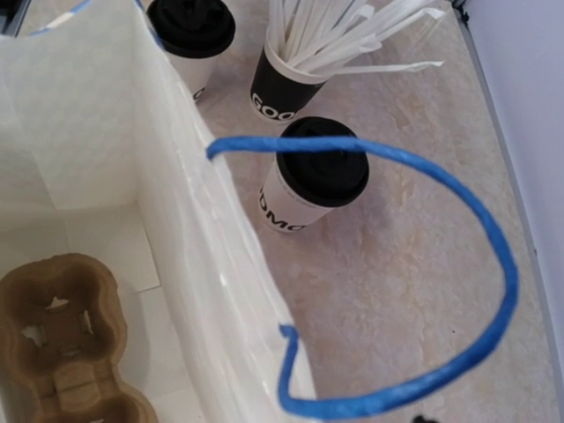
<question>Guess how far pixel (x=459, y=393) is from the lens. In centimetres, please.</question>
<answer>47.4</answer>
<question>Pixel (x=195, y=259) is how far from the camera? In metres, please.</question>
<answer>0.265</answer>
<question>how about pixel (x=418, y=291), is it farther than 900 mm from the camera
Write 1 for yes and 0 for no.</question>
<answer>0</answer>
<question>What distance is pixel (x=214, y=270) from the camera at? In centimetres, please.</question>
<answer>21.5</answer>
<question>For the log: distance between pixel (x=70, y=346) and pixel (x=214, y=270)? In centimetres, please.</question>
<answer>22.6</answer>
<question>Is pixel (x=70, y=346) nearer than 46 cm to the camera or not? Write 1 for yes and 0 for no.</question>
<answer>1</answer>
